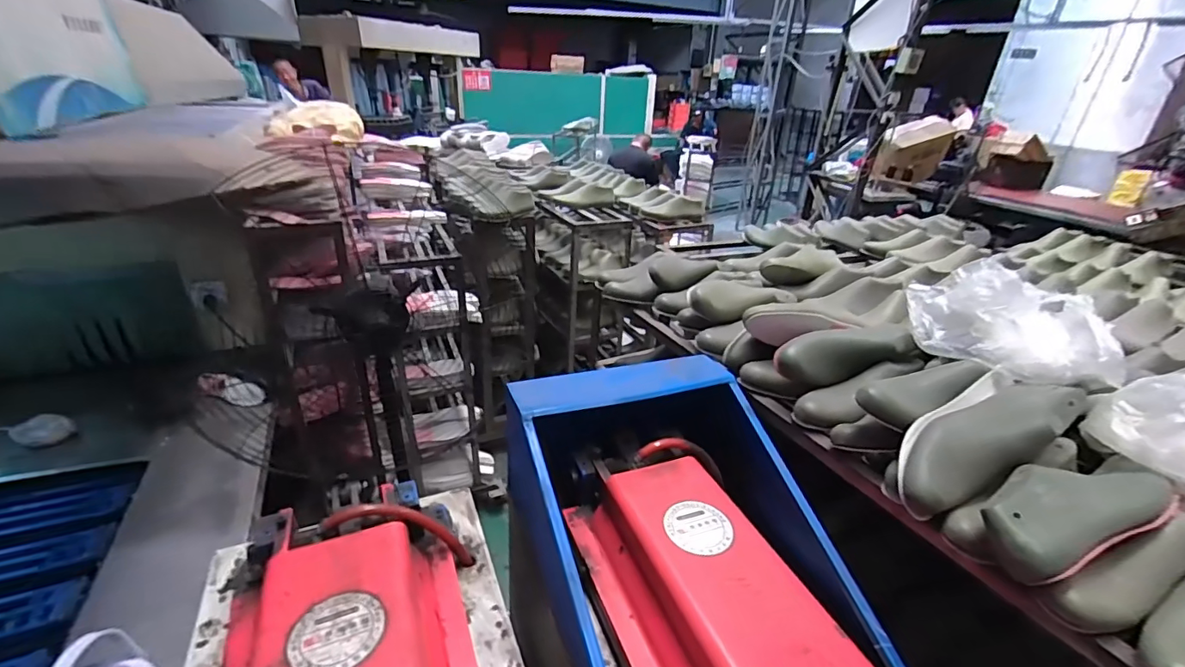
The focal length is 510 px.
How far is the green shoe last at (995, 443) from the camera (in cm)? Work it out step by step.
Opposite edges: (903, 505), (1085, 391)
Real span ≈ 28.3 cm
Span in pixels = √((1085 − 903)² + (505 − 391)²) = 215 px
Distance = focal length × real span ÷ span in pixels = 510 × 28.3 ÷ 215 = 67.1 cm
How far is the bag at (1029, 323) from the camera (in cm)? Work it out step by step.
Opposite edges: (906, 290), (1125, 355)
Real span ≈ 34.4 cm
Span in pixels = √((1125 − 906)² + (355 − 290)²) = 228 px
Distance = focal length × real span ÷ span in pixels = 510 × 34.4 ÷ 228 = 76.9 cm
